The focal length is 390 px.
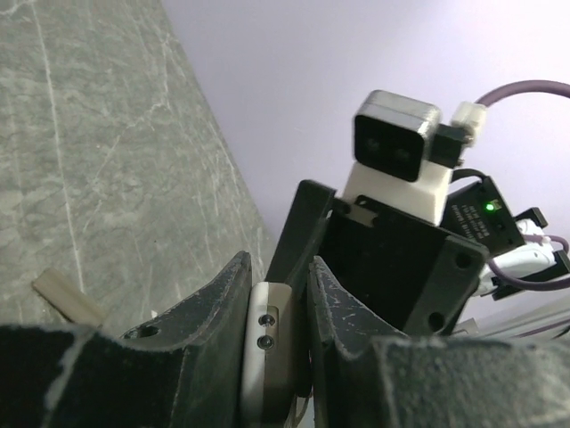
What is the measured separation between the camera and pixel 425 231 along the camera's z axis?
0.202m

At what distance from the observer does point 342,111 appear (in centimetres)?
75.0

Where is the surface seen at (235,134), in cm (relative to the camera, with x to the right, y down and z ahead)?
(-10.1, -16.5, 80.1)

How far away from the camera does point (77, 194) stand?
0.348 m

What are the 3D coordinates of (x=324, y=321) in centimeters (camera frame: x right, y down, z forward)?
(0.9, 2.4, 8.6)

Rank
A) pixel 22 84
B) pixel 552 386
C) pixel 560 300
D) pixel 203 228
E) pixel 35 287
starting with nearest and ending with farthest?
1. pixel 552 386
2. pixel 35 287
3. pixel 22 84
4. pixel 203 228
5. pixel 560 300

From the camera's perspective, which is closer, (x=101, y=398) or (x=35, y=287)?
(x=101, y=398)

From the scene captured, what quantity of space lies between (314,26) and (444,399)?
0.804 metres

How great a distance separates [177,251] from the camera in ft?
1.494

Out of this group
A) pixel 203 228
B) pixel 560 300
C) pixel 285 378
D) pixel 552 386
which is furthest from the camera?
pixel 560 300

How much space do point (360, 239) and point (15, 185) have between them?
26.0 cm

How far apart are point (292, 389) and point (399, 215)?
13.0cm

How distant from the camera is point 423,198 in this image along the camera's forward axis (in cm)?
21.1

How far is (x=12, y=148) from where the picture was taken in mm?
306

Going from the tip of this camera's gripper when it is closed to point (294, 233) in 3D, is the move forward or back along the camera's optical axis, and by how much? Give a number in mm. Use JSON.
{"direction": "forward", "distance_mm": 61}

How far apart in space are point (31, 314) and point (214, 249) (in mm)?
288

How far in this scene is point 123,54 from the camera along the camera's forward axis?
0.532 meters

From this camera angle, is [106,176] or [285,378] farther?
[106,176]

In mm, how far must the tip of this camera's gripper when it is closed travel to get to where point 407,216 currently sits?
92

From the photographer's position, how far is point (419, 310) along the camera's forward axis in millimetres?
182

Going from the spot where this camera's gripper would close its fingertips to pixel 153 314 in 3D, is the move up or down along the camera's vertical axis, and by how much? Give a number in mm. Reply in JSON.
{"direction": "down", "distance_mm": 78}

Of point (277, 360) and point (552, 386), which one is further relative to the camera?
point (277, 360)

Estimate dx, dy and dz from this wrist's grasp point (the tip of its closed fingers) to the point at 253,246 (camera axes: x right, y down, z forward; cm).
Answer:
(-5.4, 3.9, 53.2)

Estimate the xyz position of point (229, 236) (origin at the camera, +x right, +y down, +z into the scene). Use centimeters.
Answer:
(-8.6, 3.6, 60.4)

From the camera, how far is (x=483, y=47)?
0.681 metres

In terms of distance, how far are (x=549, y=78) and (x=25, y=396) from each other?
84.3 cm

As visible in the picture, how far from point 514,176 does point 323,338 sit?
0.768m
